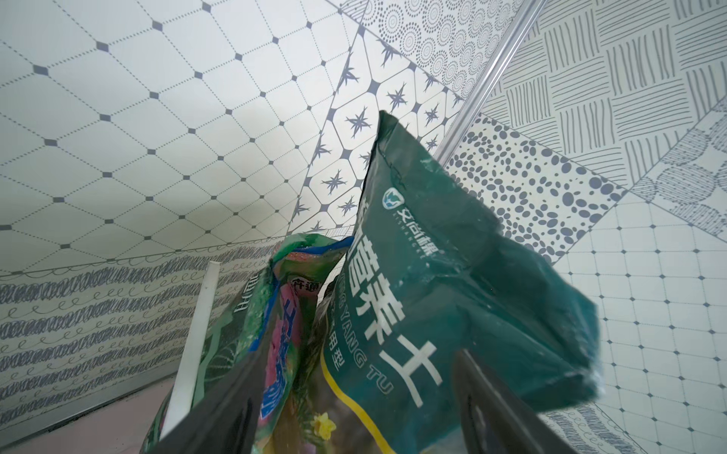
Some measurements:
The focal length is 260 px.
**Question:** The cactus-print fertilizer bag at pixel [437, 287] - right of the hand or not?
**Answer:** yes

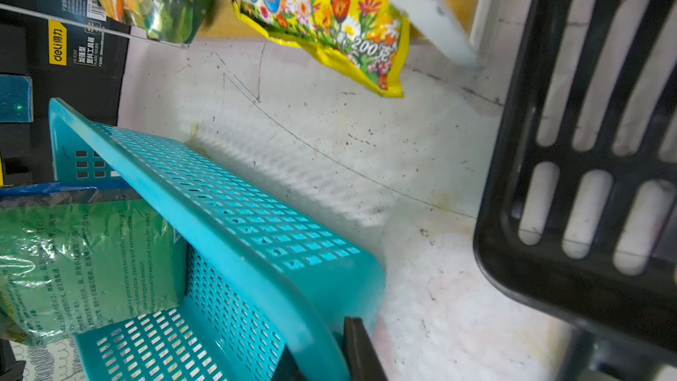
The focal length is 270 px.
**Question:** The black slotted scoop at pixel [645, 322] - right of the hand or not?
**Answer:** yes

